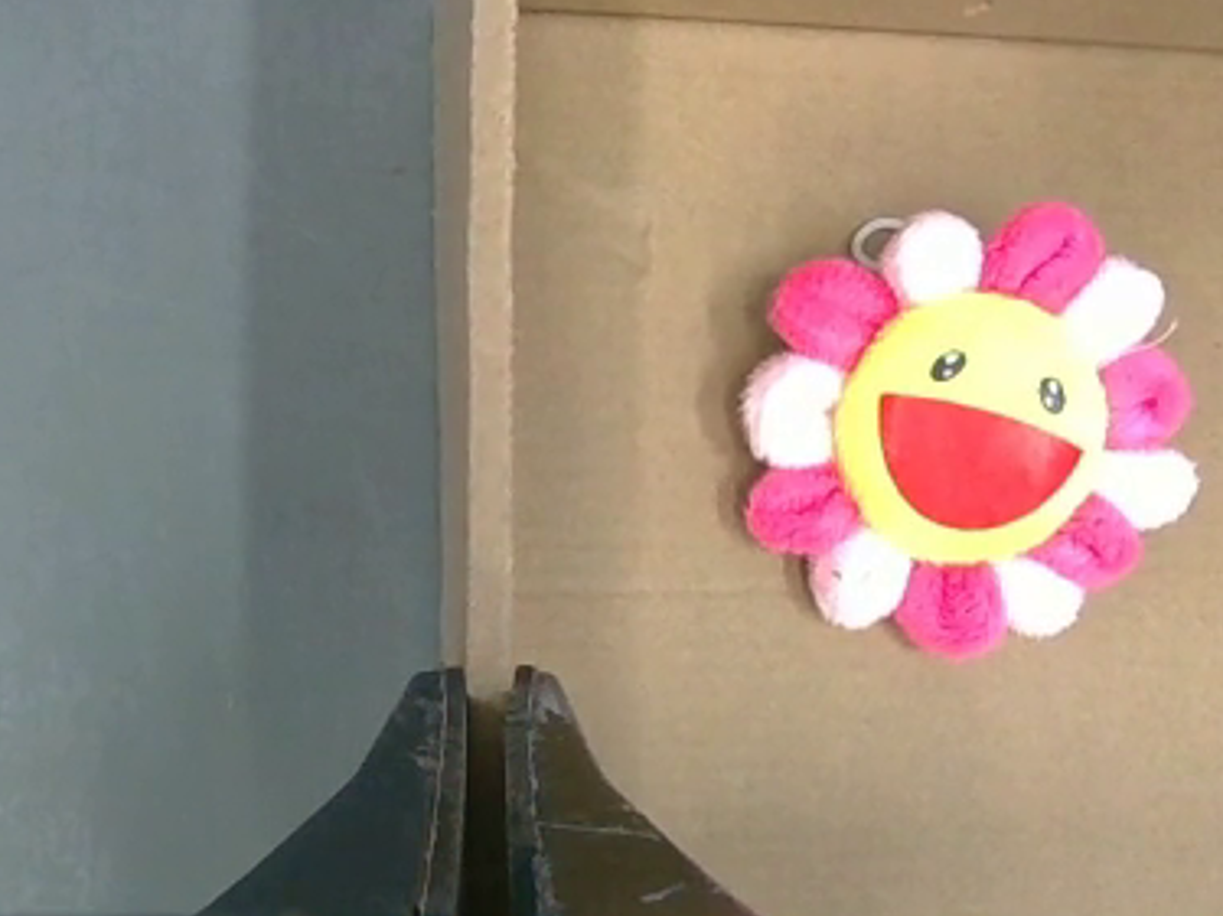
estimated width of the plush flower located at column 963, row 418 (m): 0.07
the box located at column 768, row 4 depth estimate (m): 0.19
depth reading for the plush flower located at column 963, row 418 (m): 0.18
